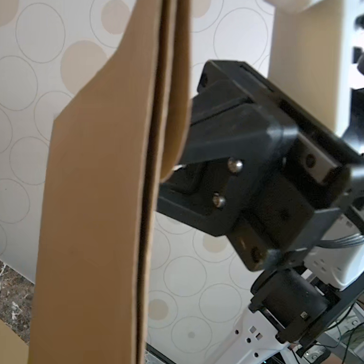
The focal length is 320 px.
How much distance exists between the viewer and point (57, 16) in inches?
25.38

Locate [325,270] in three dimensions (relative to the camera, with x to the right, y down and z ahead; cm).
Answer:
(16.3, 10.0, 40.4)

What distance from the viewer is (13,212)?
707mm

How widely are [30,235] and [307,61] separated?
28.65 inches

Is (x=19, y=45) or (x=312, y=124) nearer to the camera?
(x=312, y=124)

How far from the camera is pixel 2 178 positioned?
0.690 meters

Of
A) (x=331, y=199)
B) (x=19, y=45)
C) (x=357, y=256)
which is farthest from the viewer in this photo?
(x=19, y=45)

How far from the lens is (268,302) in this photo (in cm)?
44.4

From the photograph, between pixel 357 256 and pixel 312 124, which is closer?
pixel 312 124

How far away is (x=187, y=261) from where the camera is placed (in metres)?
0.778

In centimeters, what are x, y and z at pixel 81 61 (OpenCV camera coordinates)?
(-21.4, -23.7, 66.5)

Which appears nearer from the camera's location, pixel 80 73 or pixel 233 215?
pixel 233 215

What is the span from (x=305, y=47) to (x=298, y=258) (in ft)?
0.306

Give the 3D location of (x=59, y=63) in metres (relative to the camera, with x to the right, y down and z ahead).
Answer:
(-0.263, -0.233, 0.661)

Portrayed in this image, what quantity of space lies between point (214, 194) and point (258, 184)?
2.2 centimetres

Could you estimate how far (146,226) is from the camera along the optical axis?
65 mm

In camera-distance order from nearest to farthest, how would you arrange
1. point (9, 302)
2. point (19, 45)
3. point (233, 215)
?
point (233, 215) < point (9, 302) < point (19, 45)

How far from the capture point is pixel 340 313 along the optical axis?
437mm

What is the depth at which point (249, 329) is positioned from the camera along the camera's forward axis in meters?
0.441

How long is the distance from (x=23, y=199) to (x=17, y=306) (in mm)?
235

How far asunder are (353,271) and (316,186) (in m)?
0.314

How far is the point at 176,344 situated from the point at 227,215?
0.748 metres

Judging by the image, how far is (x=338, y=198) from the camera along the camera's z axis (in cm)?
15.1
